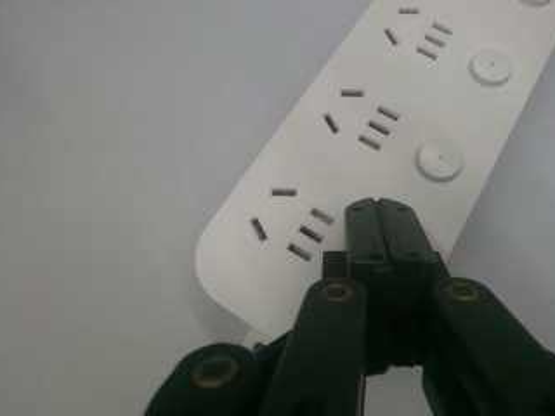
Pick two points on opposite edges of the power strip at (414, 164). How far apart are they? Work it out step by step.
True size ~ 6.7 cm
Opposite edges: (308, 87), (472, 206)
Size in pixels = sqrt((472 - 308)**2 + (206 - 87)**2) = 203 px
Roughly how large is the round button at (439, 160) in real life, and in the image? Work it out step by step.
True size ~ 1.4 cm
Opposite edges: (417, 160), (462, 160)
Size in pixels = 462 - 417 = 45 px
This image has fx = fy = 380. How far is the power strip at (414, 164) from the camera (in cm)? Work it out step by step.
Distance = focal length * true size / size in pixels = 380 * 6.7 / 203 = 12.5 cm
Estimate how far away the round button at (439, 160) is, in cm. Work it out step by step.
Distance = focal length * true size / size in pixels = 380 * 1.4 / 45 = 11.8 cm
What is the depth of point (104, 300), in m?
0.135
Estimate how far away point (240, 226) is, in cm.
11.3
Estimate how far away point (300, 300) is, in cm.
10.6
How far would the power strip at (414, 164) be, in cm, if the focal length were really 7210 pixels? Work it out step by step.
Distance = focal length * true size / size in pixels = 7210 * 6.7 / 203 = 238.0 cm
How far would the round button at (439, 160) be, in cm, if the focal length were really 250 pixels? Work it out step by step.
Distance = focal length * true size / size in pixels = 250 * 1.4 / 45 = 7.8 cm
